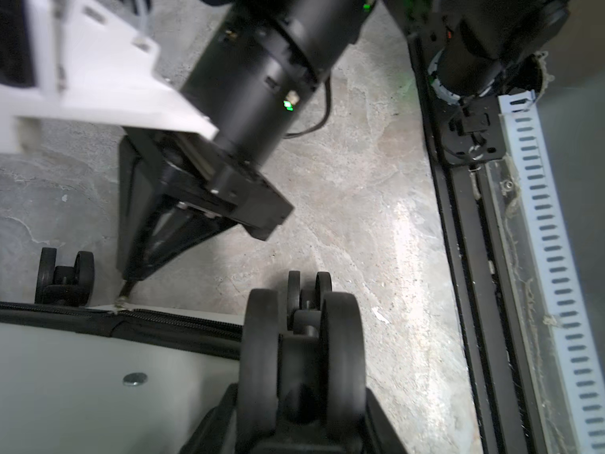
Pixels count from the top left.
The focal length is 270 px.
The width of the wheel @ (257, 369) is 1 cm.
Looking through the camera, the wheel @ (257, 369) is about 8 cm away.
